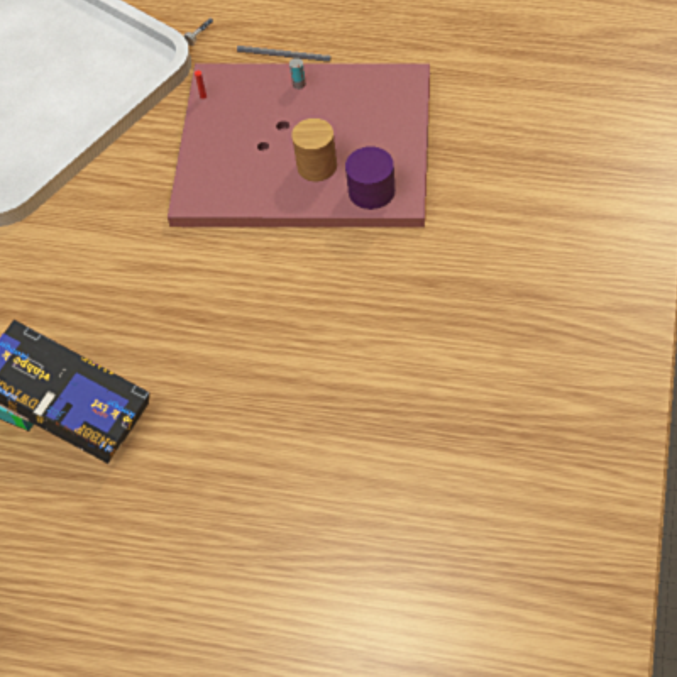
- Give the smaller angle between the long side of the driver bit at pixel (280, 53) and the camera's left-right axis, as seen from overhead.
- Around 12°.
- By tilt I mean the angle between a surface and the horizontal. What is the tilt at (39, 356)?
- Around 16°.
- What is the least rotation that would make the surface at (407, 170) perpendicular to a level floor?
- Around 90°.
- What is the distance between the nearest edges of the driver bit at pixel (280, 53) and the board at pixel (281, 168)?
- Around 0.009 m.
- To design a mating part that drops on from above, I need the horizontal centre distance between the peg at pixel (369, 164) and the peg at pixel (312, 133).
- Around 0.040 m.
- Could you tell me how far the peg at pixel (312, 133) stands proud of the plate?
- Around 0.031 m.
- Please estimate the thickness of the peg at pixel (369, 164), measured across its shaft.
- Around 0.029 m.
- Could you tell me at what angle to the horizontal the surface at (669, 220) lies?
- Around 0°.
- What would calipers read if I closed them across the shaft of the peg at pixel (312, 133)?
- Around 0.025 m.
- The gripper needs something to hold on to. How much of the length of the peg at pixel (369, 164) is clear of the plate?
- Around 0.025 m.
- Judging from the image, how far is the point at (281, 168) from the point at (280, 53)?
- Around 0.107 m.
